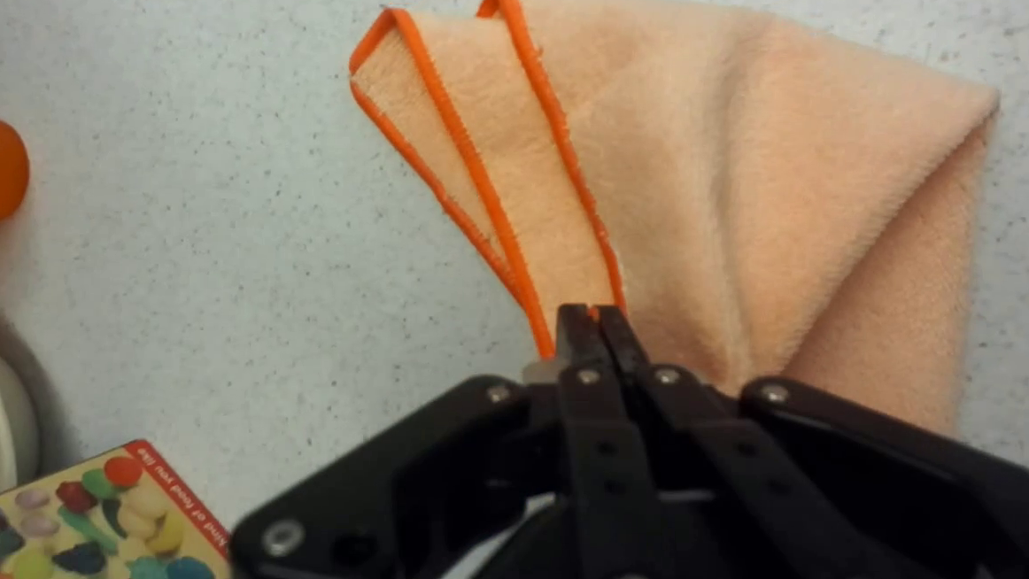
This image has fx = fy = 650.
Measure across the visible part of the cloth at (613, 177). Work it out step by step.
Actual span ≈ 18.3 cm
Edge pixels: (387, 137), (970, 242)
Apparent span = √((970 − 387)² + (242 − 137)²) = 592 px
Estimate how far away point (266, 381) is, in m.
0.277
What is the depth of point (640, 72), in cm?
19.1
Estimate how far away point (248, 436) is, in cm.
28.3
